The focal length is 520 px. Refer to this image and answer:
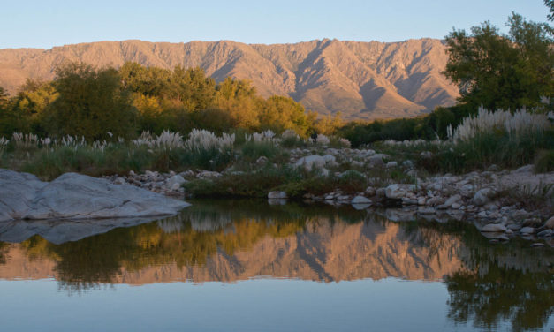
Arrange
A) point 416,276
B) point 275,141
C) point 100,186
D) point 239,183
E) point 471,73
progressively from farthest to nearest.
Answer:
1. point 471,73
2. point 275,141
3. point 239,183
4. point 100,186
5. point 416,276

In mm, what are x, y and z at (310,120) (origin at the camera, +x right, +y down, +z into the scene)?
(4058, -5500, 62281)

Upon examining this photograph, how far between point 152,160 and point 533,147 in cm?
1054

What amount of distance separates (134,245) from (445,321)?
12.4 ft

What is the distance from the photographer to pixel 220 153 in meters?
15.4

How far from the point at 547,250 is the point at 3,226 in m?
7.33

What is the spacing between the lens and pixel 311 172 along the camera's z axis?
12172 millimetres

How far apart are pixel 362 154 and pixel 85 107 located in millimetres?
12819

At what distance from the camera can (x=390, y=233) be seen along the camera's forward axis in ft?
22.8

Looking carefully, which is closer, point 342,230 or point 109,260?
point 109,260

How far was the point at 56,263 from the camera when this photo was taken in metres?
5.14

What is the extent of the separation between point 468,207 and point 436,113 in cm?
3559

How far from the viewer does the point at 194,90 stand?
165 ft

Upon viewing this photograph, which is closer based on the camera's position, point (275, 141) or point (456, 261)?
point (456, 261)

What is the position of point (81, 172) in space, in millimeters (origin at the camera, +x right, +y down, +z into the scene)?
(-5557, 189, 14664)

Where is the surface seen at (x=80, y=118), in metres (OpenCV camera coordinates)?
(-8.66, -2.09, 22.75)

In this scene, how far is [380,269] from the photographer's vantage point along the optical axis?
4996 mm

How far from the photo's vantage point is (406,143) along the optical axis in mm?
18000

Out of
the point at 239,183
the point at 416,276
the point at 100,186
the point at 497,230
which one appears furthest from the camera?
the point at 239,183

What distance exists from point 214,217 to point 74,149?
858cm

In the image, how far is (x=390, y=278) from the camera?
468 centimetres

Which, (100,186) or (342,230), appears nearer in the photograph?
(342,230)

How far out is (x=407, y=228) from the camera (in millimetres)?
7434
